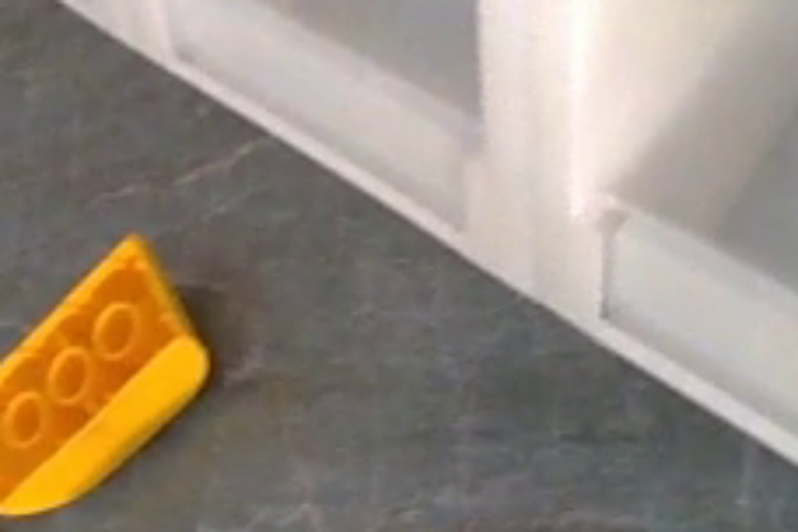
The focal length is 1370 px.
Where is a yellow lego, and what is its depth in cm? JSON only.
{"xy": [106, 372], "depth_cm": 30.5}
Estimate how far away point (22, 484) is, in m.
0.306
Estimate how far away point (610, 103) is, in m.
0.204
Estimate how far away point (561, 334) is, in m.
0.265
